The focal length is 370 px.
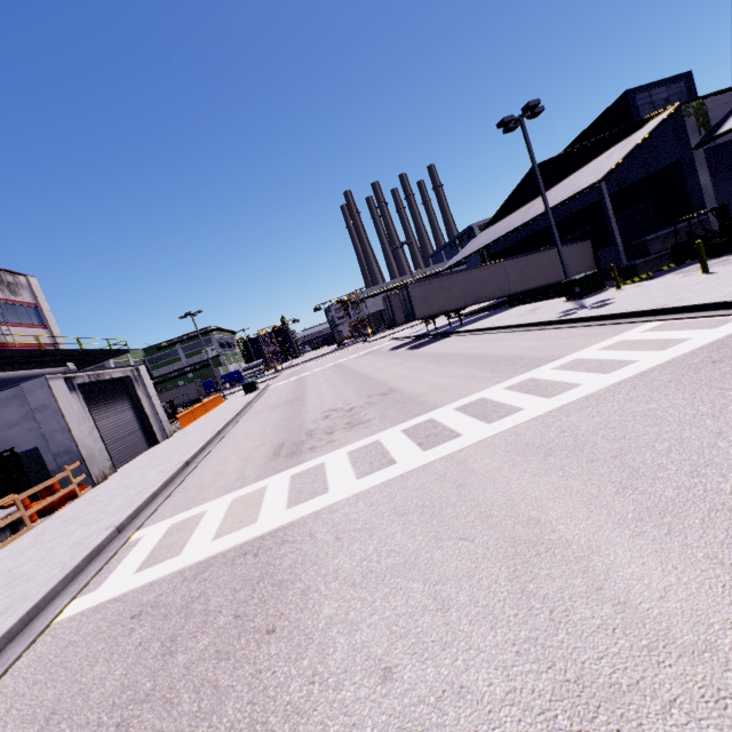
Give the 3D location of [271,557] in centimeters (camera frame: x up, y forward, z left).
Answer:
(-277, 529, 136)

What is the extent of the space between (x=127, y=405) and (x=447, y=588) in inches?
873

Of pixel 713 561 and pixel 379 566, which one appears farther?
pixel 379 566

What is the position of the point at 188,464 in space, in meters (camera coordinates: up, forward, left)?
(-3.65, 13.51, 6.56)

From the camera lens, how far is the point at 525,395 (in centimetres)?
820

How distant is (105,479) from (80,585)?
1099 centimetres

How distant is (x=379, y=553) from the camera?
450cm

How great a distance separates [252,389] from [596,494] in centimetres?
3588

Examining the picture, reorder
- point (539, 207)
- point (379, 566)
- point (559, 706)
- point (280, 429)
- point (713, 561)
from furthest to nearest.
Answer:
point (539, 207) → point (280, 429) → point (379, 566) → point (713, 561) → point (559, 706)

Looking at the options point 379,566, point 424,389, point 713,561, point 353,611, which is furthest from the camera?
point 424,389

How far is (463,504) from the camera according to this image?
4863 mm

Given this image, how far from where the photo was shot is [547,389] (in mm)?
8055

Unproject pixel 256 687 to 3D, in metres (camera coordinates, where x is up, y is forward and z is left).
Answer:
(-2.85, 3.24, 0.97)

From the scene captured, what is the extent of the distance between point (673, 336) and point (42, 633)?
43.4ft

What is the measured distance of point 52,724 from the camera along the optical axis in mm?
3670

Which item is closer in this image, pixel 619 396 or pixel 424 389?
pixel 619 396

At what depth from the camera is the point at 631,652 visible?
246 cm

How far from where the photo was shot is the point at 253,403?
28.0 metres

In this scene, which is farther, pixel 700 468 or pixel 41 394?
pixel 41 394

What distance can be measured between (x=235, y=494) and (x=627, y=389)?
8.46 m

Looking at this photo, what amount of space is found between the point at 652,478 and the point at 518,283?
26.4m

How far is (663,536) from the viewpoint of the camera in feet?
10.7

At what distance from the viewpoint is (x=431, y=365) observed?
54.0ft
